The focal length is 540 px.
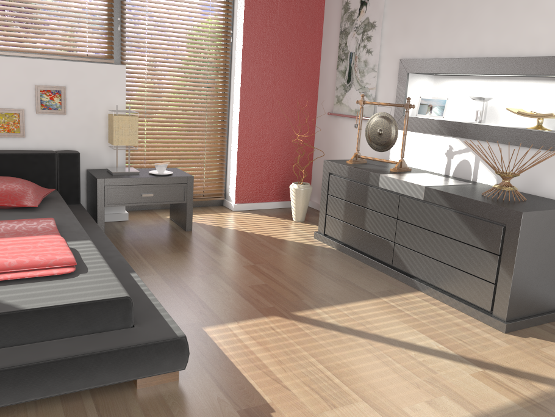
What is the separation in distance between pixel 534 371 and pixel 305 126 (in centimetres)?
320

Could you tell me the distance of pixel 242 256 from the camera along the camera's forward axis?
142 inches

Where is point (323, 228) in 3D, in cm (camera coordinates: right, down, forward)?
(34, 15, 406)

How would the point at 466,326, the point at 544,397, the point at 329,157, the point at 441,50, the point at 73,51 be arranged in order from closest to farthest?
the point at 544,397, the point at 466,326, the point at 441,50, the point at 73,51, the point at 329,157

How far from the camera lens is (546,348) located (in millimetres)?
2543

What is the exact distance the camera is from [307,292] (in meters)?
3.03

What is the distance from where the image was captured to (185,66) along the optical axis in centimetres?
455

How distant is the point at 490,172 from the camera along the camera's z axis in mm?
3391

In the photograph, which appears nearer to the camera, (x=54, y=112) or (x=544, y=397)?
(x=544, y=397)

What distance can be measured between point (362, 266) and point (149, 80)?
7.66 feet

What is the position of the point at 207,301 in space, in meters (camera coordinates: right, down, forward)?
(-0.37, 0.49, 2.82)

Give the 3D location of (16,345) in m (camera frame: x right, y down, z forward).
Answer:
(-0.91, 0.47, 1.87)

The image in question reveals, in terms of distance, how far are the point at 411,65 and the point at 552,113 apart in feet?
3.74

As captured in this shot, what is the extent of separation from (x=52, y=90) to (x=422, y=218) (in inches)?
106

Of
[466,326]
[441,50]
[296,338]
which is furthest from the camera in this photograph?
[441,50]

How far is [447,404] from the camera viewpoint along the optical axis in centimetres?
203

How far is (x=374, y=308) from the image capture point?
113 inches

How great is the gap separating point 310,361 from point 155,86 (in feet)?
9.75

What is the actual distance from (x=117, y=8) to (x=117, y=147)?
116cm

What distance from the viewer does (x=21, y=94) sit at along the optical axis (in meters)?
3.75

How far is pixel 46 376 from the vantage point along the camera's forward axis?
179 centimetres

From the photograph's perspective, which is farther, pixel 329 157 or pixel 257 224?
pixel 329 157

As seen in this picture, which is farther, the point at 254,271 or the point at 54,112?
the point at 54,112
